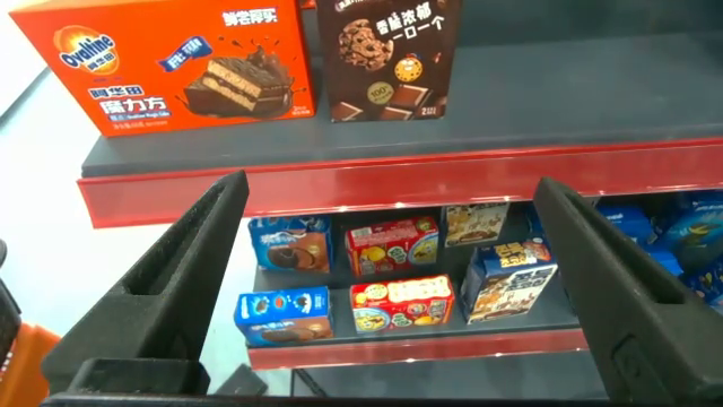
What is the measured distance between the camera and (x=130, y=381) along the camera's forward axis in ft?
0.207

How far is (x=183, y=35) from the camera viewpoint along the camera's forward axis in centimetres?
23.1

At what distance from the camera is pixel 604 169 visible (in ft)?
0.868

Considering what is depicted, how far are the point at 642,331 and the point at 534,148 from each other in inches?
8.23

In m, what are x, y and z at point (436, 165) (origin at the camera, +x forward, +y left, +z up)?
(0.257, -0.052, 0.030)

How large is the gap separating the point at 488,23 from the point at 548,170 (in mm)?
150

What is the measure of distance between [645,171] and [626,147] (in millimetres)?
24

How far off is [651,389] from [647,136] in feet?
0.887

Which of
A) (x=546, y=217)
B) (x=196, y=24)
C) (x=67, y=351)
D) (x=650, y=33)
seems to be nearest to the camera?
(x=67, y=351)

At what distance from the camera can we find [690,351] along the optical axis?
68 mm

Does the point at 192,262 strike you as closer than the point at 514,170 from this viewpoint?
Yes

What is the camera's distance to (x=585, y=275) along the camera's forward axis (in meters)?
0.096

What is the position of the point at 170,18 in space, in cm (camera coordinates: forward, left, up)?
(22.3, 11.7, 11.6)

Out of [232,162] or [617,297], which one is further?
[232,162]

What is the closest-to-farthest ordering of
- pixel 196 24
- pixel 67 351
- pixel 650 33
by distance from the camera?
pixel 67 351, pixel 196 24, pixel 650 33

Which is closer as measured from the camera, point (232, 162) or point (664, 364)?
point (664, 364)

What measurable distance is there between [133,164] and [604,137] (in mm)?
348

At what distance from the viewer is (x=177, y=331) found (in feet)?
0.265

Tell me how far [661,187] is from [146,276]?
33.2 cm

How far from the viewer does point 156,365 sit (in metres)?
0.066

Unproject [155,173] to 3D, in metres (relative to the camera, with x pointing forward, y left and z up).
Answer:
(0.257, 0.144, 0.024)

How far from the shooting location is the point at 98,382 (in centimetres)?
6.2

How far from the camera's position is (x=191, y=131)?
280 millimetres
